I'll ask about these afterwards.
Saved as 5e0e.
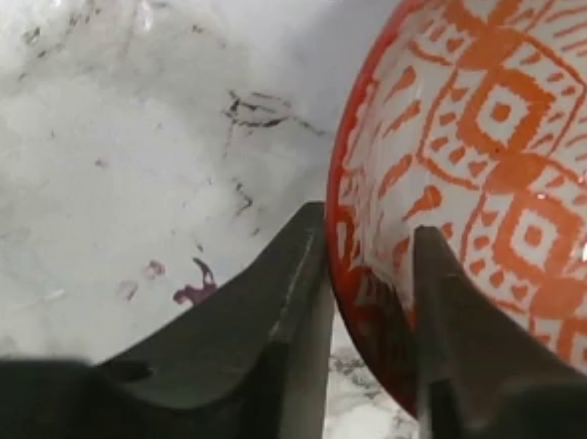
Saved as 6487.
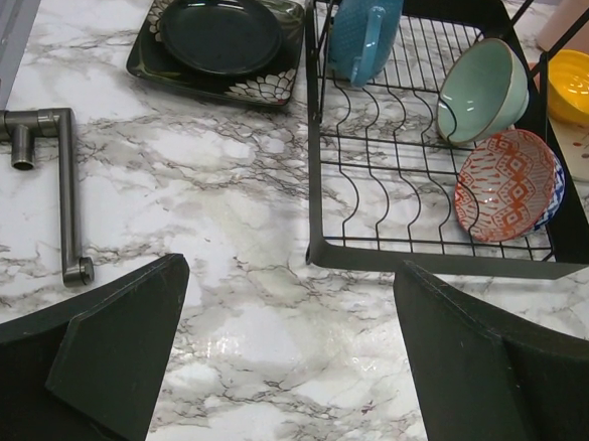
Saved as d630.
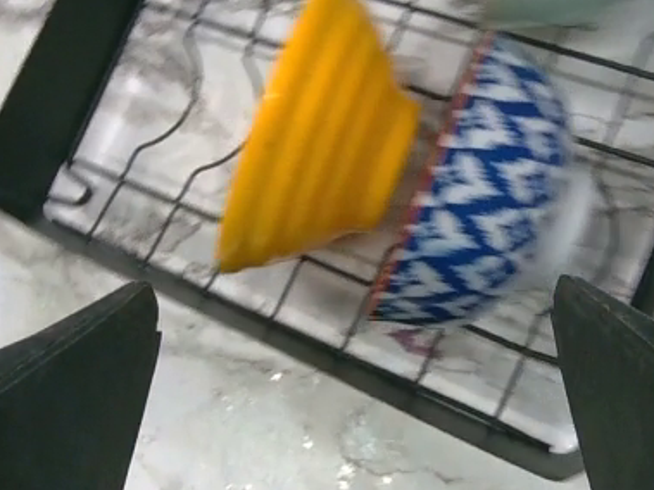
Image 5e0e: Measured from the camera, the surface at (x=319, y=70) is 16.9 cm away.
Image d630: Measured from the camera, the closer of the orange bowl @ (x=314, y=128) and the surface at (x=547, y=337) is the orange bowl @ (x=314, y=128).
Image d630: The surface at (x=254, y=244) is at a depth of 23.8 cm.
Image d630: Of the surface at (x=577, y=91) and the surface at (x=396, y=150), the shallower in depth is the surface at (x=396, y=150).
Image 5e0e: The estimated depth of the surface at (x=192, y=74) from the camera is 16.7 cm.
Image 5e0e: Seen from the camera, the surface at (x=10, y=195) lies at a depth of 17.5 cm.
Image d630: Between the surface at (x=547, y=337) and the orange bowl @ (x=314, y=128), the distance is 14.8 cm.
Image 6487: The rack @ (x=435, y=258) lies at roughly 35.2 cm from the camera.
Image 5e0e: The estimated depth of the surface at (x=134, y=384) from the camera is 7.8 cm.
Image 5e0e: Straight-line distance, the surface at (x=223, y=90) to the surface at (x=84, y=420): 13.0 cm.
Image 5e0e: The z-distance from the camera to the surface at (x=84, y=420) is 4.5 cm.
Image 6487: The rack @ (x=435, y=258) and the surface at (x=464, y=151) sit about 21.8 cm from each other.
